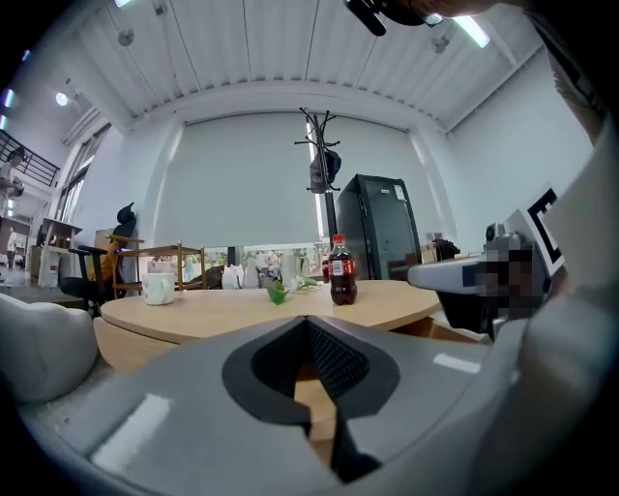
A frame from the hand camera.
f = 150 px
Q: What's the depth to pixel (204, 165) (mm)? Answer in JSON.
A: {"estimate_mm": 1320}
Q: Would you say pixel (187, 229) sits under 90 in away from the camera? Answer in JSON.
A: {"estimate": true}
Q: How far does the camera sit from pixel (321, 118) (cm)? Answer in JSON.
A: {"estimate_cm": 160.8}
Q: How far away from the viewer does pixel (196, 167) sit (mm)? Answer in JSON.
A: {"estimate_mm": 1305}
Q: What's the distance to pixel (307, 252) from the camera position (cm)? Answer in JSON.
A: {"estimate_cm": 141.1}
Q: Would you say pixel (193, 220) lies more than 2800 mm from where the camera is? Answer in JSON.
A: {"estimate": false}
